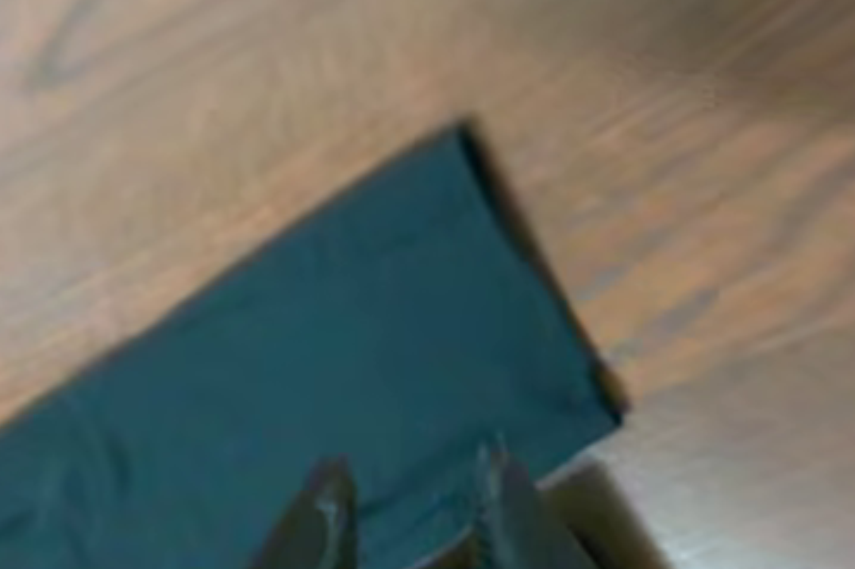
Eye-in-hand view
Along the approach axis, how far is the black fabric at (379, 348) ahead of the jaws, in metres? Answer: Roughly 0.179 metres.
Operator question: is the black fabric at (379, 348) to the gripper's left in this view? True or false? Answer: True.
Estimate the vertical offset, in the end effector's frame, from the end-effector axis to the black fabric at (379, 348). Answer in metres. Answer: Down: 0.093 metres.
